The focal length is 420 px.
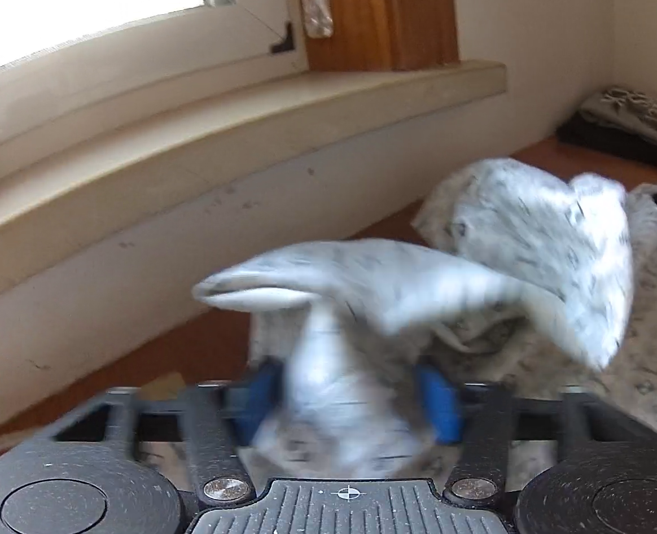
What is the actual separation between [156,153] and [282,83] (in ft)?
0.52

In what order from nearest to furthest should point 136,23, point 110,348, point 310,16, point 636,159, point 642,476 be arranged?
point 642,476 → point 110,348 → point 136,23 → point 310,16 → point 636,159

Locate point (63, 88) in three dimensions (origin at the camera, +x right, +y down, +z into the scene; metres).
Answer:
(-0.185, -0.122, 0.230)

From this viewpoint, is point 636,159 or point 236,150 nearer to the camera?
point 236,150

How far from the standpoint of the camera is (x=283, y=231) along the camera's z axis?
274 millimetres

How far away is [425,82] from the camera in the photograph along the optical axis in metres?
0.26

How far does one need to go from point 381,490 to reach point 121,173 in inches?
6.26

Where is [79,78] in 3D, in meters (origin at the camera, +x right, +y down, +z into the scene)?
(-0.176, -0.130, 0.235)

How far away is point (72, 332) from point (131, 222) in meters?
0.09

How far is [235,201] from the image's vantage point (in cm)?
24.6

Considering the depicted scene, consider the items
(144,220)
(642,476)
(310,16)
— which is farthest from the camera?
(310,16)

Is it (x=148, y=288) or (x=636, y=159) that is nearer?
(x=148, y=288)

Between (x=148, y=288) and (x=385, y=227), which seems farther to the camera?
(x=385, y=227)

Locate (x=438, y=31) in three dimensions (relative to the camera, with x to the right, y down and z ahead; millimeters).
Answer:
(84, -183, 283)

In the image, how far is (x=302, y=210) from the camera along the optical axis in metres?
0.28

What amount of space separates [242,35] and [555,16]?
1.303 feet

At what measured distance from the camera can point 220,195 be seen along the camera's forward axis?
0.24m

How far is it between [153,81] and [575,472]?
0.33 meters

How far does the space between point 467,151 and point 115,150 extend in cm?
30.7

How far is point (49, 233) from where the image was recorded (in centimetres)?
14.7

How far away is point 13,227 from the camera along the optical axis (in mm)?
136

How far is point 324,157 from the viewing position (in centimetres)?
27.7

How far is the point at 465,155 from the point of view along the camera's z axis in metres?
0.37
